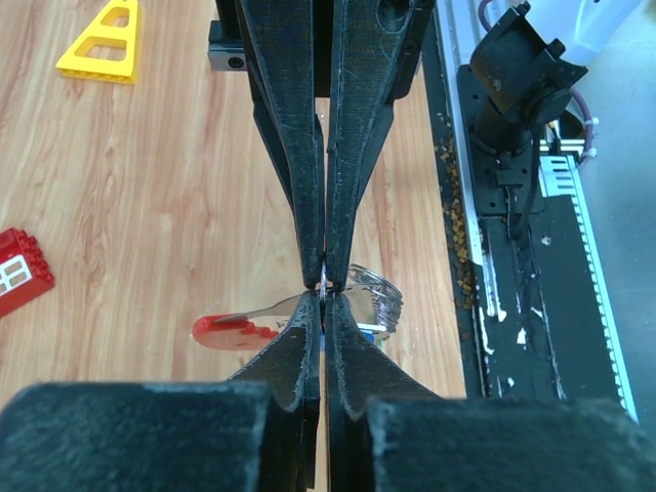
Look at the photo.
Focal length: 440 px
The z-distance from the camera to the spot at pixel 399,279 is 445 millimeters.
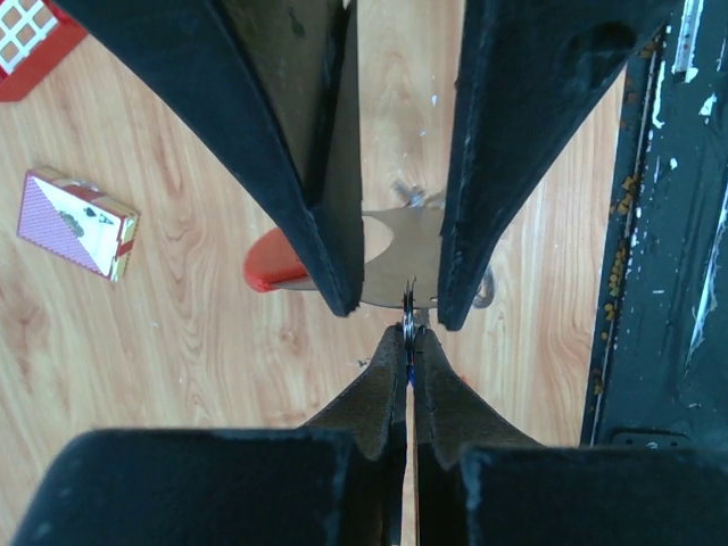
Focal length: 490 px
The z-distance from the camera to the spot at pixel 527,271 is 400 millimeters.
